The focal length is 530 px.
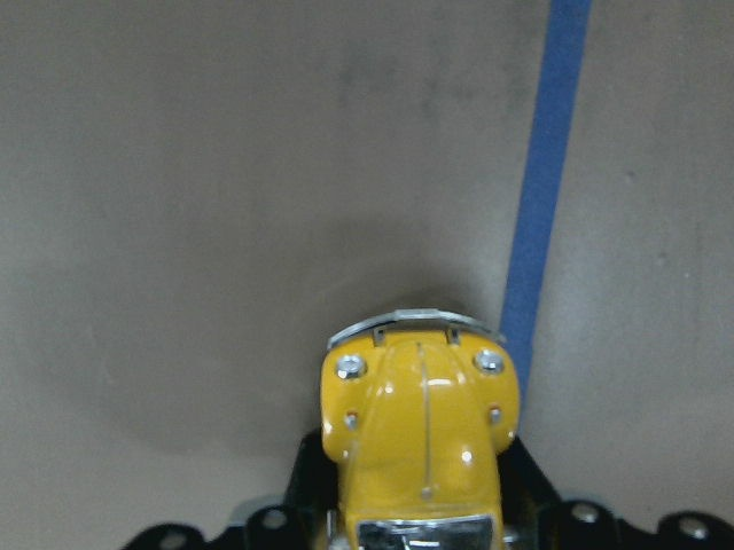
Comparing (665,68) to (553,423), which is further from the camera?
(553,423)

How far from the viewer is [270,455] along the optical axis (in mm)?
147

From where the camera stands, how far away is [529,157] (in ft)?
0.436

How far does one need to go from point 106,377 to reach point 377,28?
0.354 feet

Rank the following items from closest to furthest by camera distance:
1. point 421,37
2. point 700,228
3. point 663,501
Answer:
point 421,37, point 700,228, point 663,501

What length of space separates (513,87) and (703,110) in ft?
0.172

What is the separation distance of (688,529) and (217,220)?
0.118 m

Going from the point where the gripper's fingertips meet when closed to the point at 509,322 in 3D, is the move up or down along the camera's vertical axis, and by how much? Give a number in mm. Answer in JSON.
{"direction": "up", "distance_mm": 46}

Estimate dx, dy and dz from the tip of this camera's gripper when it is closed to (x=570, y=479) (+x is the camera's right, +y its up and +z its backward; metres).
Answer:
(0.050, -0.005, -0.005)

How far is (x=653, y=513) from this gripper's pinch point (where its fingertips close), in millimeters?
85

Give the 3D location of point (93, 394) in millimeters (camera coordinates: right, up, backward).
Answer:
(-72, -32, -135)

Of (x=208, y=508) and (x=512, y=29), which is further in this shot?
(x=208, y=508)

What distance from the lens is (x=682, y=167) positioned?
0.140 meters

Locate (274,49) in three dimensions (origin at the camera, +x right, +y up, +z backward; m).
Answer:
(-0.022, 0.049, -0.118)

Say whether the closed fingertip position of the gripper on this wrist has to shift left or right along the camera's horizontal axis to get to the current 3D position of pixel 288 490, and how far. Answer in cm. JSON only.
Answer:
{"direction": "left", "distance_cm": 3.1}

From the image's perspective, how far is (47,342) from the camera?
0.129m

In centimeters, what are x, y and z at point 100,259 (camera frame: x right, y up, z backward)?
(-6.5, 0.3, -12.5)

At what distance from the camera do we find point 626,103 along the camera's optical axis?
0.133 m

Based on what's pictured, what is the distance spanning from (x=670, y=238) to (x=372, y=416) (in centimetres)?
9.5

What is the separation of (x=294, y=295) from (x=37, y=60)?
7.6cm

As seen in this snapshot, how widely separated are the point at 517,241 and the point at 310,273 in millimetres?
55

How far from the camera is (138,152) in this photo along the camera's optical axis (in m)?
0.120

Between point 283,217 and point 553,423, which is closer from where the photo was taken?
point 283,217

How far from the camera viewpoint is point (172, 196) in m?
0.124

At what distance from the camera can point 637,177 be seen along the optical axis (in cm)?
13.9

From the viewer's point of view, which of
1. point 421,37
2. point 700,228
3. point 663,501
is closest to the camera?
point 421,37

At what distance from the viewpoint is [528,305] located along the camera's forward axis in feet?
0.476
